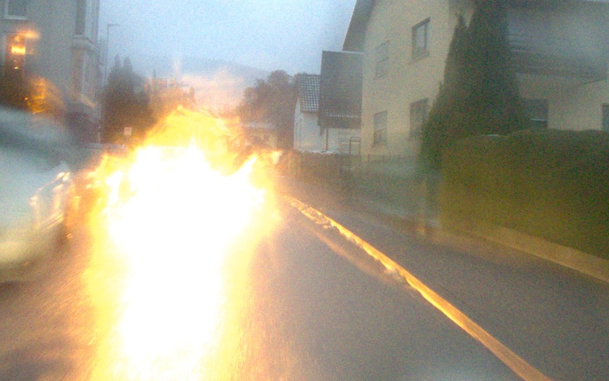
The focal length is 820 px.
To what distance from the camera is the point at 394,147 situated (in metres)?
33.0

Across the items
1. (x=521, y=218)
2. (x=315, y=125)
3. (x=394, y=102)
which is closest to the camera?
(x=521, y=218)

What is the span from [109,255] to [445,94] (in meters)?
13.8

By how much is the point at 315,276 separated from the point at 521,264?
2807 mm

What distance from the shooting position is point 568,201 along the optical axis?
10968mm

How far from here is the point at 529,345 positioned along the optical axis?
638 centimetres

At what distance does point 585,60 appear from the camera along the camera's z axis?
28.2 meters

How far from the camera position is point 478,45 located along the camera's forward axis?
2222cm

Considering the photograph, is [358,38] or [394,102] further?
[358,38]

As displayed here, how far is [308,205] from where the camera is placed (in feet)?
69.2

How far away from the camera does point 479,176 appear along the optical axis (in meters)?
14.8

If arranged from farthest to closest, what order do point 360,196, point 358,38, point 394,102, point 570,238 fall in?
point 358,38
point 394,102
point 360,196
point 570,238

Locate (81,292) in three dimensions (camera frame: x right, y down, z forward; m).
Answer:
(-2.32, 1.01, 8.57)

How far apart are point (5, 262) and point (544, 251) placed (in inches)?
287

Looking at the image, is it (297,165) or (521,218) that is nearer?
(521,218)

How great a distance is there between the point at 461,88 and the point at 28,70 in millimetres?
20086

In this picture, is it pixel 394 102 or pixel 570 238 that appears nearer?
pixel 570 238

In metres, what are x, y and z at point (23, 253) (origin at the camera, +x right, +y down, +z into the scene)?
(-3.26, 0.69, 9.53)

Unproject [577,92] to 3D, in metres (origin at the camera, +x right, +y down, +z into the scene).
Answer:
(9.58, -3.28, 28.75)

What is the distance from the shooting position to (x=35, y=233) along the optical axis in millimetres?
10054

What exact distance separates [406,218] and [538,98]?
1250 centimetres

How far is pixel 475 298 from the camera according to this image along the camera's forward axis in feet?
27.5

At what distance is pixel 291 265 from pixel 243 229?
13.9 feet
